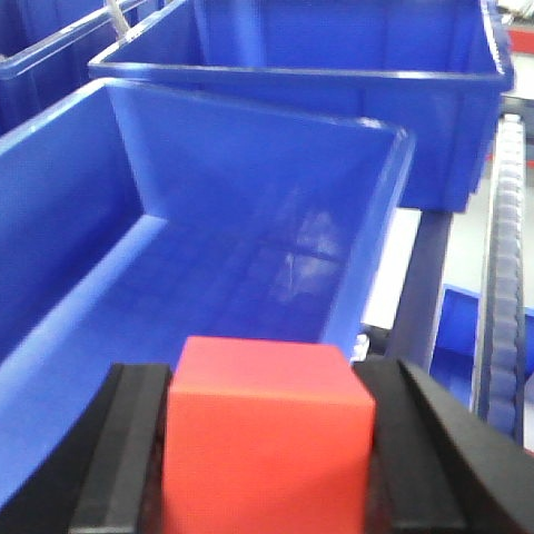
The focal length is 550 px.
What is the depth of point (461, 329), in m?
1.164
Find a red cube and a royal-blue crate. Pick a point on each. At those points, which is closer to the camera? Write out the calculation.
Red cube: at (268, 439), depth ≈ 9.1 cm
Royal-blue crate: at (37, 335), depth ≈ 54.5 cm
Depths: 9.1 < 54.5
Answer: red cube
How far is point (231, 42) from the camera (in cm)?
91.8
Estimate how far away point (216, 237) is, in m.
0.672
